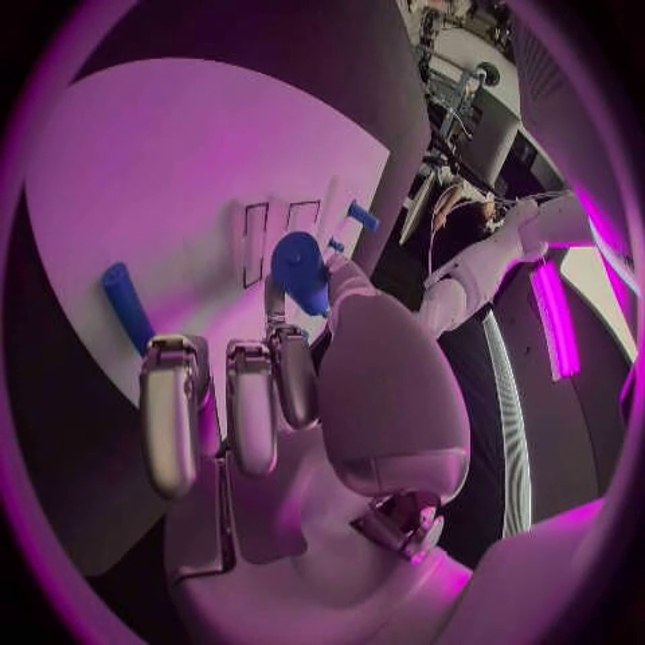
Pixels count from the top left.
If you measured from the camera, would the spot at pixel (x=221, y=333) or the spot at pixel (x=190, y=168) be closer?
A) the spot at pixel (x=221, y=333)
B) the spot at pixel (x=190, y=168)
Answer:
B
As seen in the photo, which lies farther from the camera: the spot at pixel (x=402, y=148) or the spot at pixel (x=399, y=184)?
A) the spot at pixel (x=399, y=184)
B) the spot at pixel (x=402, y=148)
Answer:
A
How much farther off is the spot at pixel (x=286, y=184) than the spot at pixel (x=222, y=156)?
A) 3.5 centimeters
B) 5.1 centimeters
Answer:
B
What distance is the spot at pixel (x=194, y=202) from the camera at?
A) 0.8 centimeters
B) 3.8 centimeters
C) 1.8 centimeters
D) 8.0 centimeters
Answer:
D
